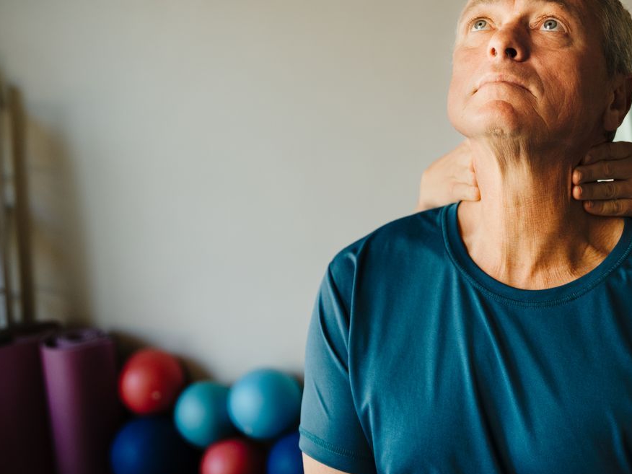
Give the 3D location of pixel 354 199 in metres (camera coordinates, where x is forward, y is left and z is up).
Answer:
(3.07, -0.12, 0.12)

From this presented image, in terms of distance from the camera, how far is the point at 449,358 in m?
1.14

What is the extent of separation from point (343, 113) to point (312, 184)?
0.80 ft

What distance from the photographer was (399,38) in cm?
292

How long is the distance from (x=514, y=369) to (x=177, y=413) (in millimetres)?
2183

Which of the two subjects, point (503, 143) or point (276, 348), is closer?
point (503, 143)

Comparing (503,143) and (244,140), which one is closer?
(503,143)

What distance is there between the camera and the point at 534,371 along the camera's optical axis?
3.59 feet

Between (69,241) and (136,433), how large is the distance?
732mm

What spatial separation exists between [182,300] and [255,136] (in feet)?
2.01

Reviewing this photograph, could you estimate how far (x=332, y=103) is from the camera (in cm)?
303

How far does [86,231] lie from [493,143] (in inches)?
97.4

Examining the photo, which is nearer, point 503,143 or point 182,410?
point 503,143

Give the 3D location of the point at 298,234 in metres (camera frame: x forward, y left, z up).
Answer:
(3.16, 0.05, 0.01)

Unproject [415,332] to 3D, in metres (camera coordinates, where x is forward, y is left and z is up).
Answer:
(1.16, -0.12, -0.11)

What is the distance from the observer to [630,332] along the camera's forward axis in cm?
108

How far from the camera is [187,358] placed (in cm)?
336

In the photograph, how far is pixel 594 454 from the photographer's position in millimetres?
1068

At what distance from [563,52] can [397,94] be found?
1841 millimetres

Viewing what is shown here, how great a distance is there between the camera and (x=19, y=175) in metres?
3.45

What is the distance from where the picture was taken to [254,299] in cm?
325
